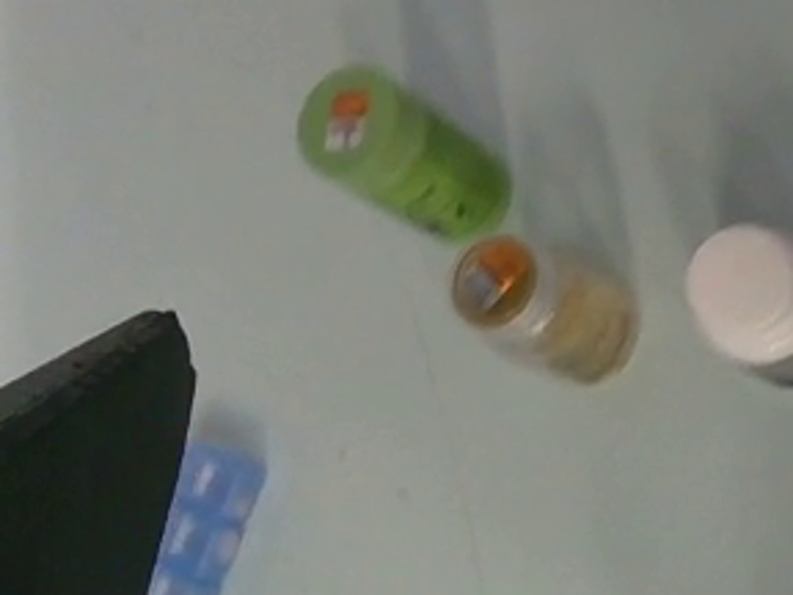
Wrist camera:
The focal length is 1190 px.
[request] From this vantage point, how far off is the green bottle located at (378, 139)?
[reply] Maybe 47.8 centimeters.
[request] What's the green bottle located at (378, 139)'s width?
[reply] It's about 4.5 centimeters across.
